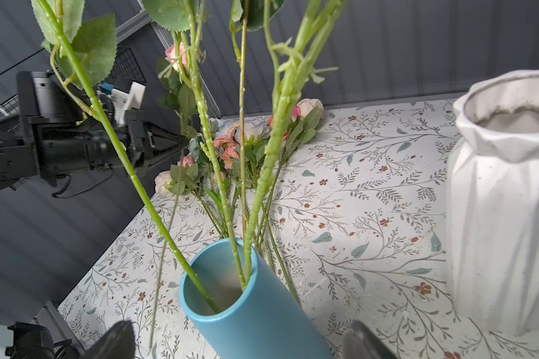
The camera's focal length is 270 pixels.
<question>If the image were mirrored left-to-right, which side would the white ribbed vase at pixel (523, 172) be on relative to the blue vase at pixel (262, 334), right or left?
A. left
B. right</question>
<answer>A</answer>
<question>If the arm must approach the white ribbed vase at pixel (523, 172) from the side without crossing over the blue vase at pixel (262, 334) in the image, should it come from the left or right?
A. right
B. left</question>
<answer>A</answer>
